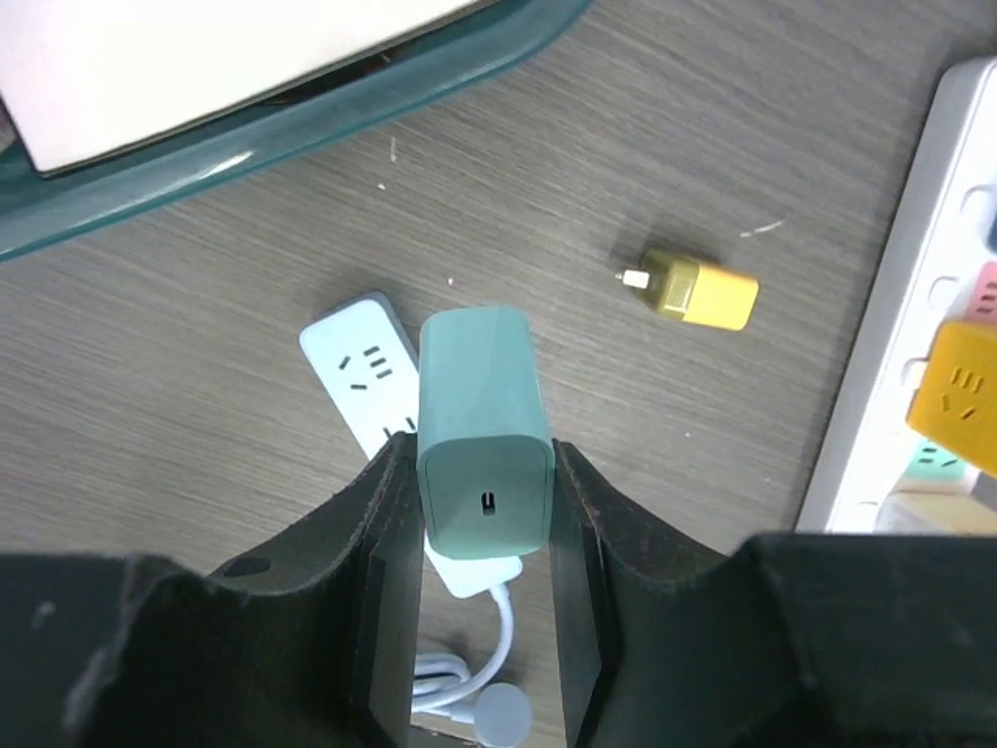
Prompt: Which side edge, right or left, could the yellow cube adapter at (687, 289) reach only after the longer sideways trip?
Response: Left

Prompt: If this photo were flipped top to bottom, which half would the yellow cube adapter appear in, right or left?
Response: Right

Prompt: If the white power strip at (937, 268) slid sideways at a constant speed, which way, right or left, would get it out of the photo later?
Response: Left

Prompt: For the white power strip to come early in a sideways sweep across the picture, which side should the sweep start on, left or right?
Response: Right

